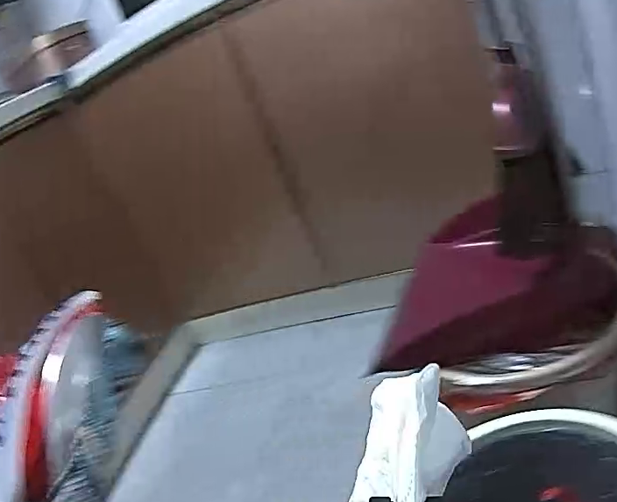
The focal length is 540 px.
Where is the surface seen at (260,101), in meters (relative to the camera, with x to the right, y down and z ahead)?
(-0.101, -0.300, 1.050)

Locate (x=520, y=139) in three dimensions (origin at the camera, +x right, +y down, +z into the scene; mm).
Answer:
(169, -99, 418)

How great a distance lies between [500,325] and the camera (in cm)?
47.0

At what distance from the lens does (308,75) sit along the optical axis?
0.997 m

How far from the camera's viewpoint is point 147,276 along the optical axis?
1.323 meters

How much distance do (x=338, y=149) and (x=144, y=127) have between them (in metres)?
0.440

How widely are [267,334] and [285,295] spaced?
4.73 inches

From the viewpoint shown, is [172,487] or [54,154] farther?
[54,154]

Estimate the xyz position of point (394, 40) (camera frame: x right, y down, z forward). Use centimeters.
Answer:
(13.9, -38.6, 92.0)

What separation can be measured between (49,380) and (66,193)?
1119 millimetres

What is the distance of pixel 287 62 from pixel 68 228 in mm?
576

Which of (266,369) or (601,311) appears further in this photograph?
(266,369)

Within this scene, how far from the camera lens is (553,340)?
473mm

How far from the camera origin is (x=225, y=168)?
114.1cm

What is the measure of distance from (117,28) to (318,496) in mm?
1549

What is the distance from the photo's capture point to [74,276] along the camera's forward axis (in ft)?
3.624

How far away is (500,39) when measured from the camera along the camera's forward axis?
1.514 ft

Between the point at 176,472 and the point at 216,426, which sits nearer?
the point at 176,472

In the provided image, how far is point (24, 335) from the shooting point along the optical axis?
37.48 inches

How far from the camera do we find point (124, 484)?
3.334 ft

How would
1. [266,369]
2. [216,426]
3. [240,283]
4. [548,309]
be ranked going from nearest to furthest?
[548,309] < [216,426] < [266,369] < [240,283]

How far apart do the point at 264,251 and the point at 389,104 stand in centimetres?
43.7

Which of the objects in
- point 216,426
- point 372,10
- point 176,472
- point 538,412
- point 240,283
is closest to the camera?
point 538,412
